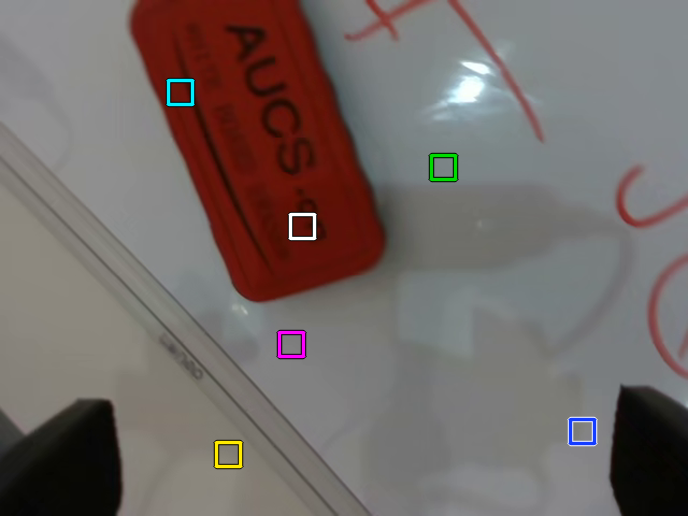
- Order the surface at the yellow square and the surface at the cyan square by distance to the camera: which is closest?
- the surface at the cyan square
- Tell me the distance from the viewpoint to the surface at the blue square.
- 249mm
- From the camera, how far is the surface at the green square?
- 238mm
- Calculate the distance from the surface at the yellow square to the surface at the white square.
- 107mm
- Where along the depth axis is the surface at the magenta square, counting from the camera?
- 256mm
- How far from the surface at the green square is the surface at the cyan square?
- 96mm
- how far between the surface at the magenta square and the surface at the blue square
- 116mm
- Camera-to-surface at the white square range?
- 226mm
